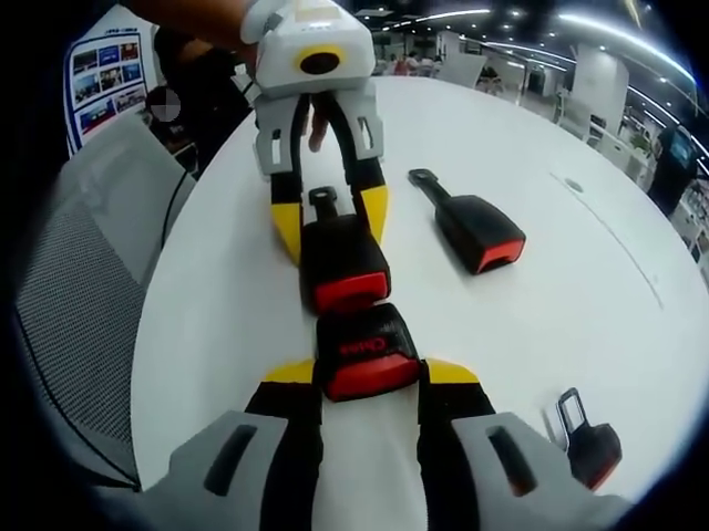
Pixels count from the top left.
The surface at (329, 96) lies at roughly 145mm from the camera.
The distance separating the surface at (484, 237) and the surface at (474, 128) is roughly 402mm.
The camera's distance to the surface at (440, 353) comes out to 124mm.
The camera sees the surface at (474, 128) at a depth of 399mm.
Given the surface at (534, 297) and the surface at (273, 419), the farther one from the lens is the surface at (534, 297).
